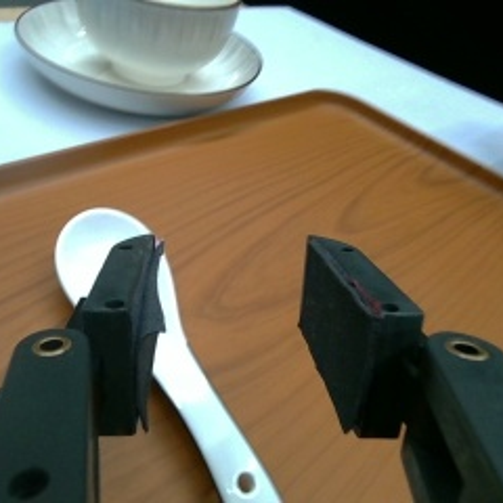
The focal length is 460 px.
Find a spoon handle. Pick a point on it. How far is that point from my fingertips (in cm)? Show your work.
Where the fingertips would meet: at (225, 282), depth ≈ 11.4 cm
Spoon handle: at (244, 483), depth ≈ 13.8 cm
Forward = object depth − fingertip depth = 13.8 − 11.4 = 2.4 cm
Right of the fingertips ≈ 0.8 cm
Down from the fingertips ≈ 6.3 cm
Distance = √(forward² + right² + down²) = √(2.4² + 0.8² + 6.3²) = 6.8 cm
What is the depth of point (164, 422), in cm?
15.5
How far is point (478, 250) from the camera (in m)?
0.266
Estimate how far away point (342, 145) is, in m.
0.332
